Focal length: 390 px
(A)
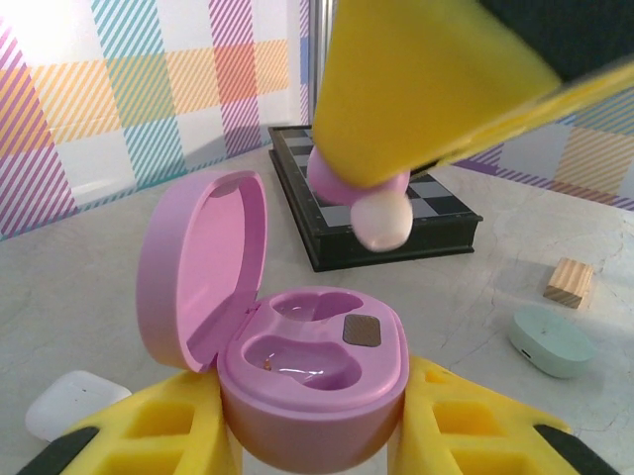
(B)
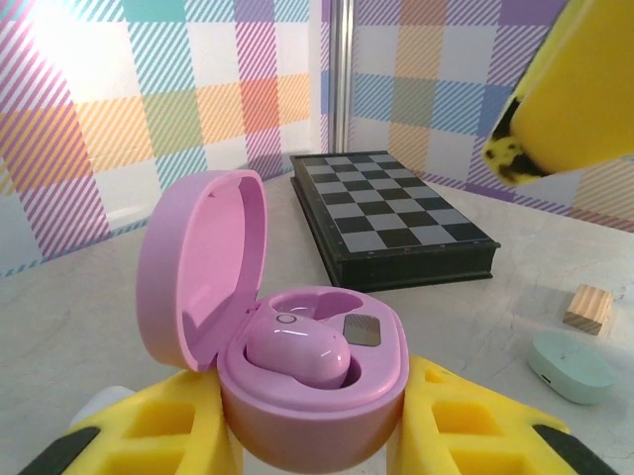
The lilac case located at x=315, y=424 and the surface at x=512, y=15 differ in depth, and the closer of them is the lilac case located at x=315, y=424.
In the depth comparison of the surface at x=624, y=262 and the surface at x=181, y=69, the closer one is the surface at x=624, y=262.
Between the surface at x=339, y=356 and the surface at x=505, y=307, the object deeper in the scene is the surface at x=505, y=307.
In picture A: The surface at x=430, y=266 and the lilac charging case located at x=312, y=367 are 34.4 centimeters apart.
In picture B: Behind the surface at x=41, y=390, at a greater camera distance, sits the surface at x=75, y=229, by 21.1 centimeters.
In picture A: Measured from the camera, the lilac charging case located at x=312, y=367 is 7.8 centimeters away.
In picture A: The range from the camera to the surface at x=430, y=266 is 40.0 centimeters.
